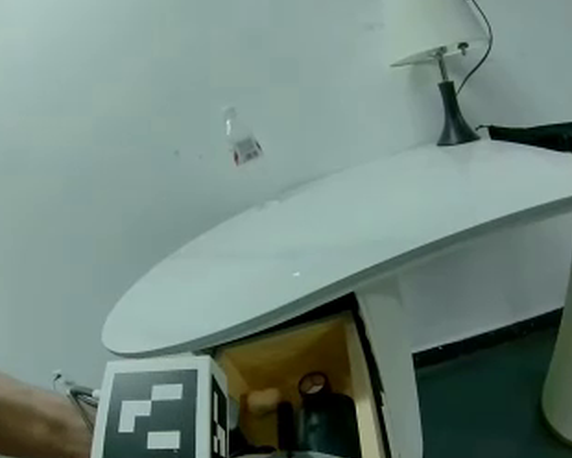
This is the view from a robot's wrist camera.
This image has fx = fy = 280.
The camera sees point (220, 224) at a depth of 0.713 m.
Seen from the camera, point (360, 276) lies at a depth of 0.206 m.
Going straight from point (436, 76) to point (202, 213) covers 0.686 m.
